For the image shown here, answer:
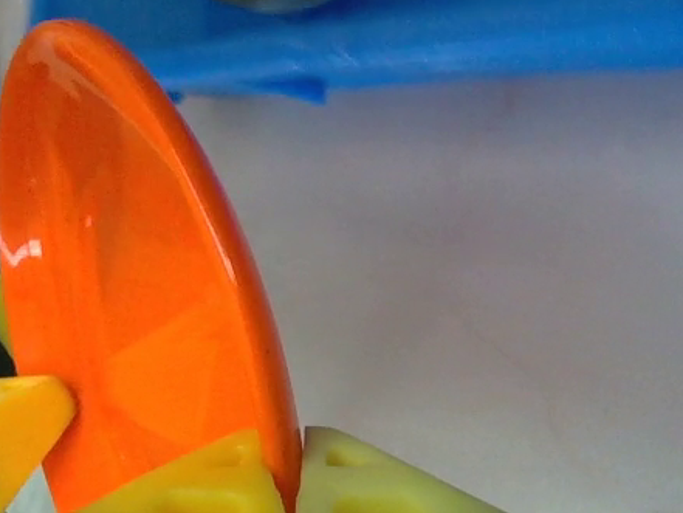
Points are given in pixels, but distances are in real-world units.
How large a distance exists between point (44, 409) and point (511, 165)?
0.182 m

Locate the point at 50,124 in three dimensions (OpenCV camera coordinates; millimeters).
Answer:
(-74, -33, 147)

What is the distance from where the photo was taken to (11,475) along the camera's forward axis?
0.164 m

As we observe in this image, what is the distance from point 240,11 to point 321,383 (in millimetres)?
189

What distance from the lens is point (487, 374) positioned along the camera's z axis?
0.245 meters

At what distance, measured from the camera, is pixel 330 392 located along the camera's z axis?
28.8 cm

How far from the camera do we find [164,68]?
0.203 m

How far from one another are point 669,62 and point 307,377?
195mm

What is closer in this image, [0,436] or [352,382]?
[0,436]

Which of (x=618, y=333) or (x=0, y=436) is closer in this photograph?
(x=0, y=436)

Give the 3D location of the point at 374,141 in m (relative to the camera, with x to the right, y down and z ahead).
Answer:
(0.014, -0.050, 0.270)

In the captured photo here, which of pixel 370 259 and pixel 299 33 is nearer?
pixel 299 33

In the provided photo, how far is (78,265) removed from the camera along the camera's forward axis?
0.531 ft

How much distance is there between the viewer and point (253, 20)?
0.980 ft

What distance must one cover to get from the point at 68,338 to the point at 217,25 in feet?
0.655

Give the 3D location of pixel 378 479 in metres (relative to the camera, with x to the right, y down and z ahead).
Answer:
(0.004, 0.027, 0.075)

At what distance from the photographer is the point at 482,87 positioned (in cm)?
24.0

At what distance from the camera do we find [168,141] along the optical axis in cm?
7.9

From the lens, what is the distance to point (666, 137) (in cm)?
20.6

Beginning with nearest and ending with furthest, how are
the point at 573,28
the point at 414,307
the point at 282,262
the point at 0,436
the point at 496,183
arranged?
the point at 573,28
the point at 0,436
the point at 496,183
the point at 414,307
the point at 282,262

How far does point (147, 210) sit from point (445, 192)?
0.483 feet

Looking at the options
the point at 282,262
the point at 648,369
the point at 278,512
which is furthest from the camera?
the point at 282,262

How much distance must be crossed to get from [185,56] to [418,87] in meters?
0.103
